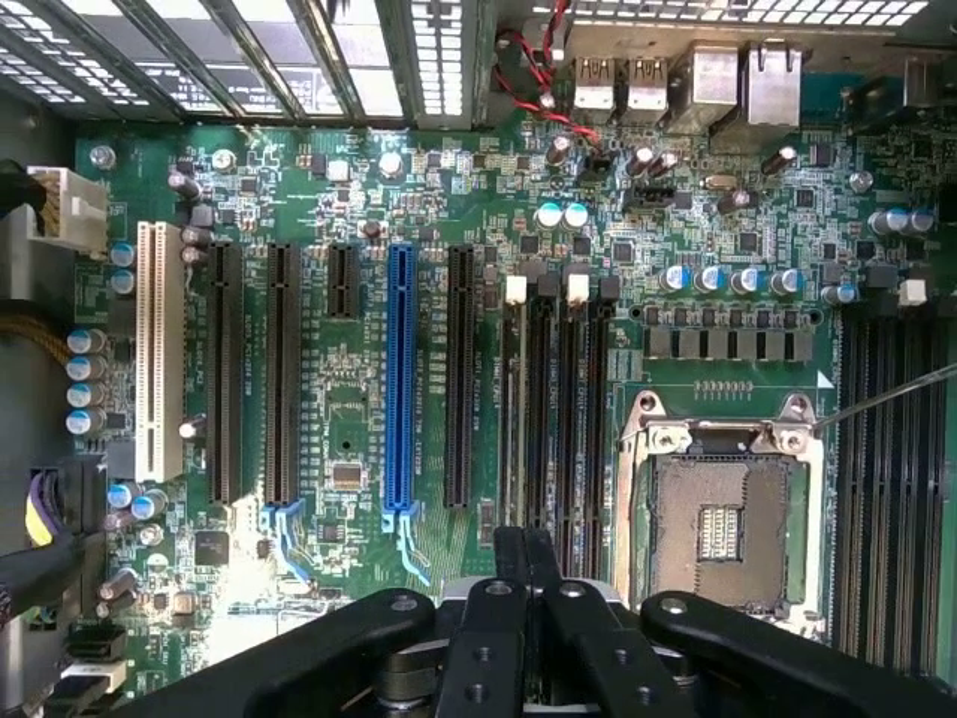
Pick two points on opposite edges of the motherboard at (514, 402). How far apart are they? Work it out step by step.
Real span ≈ 26.6 cm
Opposite edges: (98, 410), (839, 397)
Span in the image = √((839 - 98)² + (410 - 397)²) = 741 px
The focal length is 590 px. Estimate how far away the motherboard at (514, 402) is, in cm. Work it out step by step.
Distance from the camera = focal length · real span / span in the image = 590 · 26.6 / 741 = 21.2 cm
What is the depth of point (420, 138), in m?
0.21
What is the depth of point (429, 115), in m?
0.20
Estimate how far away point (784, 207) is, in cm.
21.2
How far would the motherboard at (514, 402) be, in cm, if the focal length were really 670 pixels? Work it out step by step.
Distance from the camera = focal length · real span / span in the image = 670 · 26.6 / 741 = 24.1 cm
